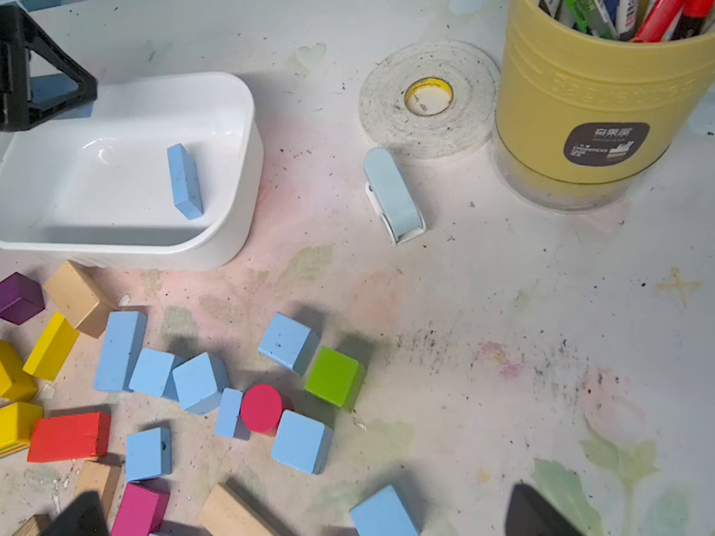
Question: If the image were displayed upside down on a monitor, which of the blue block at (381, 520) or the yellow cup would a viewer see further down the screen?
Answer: The yellow cup

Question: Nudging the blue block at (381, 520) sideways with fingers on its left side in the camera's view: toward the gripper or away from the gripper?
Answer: Away from the gripper

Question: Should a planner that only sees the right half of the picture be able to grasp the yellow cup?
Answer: Yes

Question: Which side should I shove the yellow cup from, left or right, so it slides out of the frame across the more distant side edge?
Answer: Right

